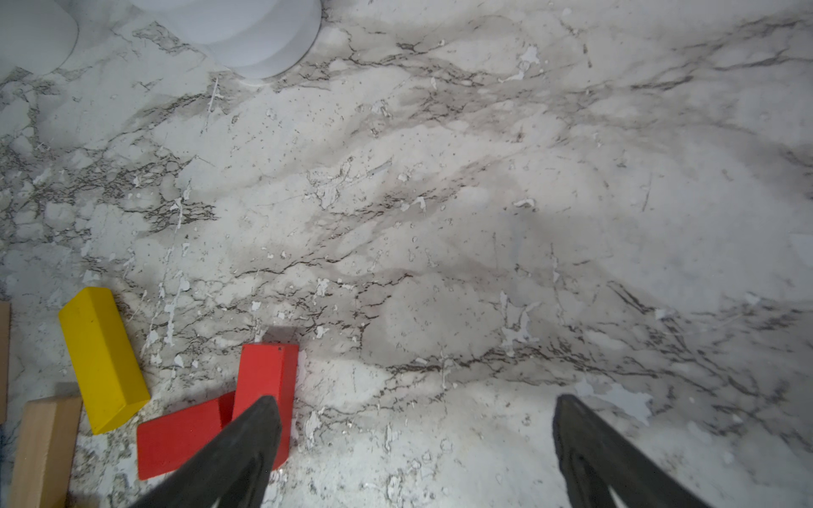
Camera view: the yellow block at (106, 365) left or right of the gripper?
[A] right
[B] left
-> B
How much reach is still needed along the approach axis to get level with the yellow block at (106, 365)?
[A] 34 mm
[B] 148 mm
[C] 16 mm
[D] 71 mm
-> D
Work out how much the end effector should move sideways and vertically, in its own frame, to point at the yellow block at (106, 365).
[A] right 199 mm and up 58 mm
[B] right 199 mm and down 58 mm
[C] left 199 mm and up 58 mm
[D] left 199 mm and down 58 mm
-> D
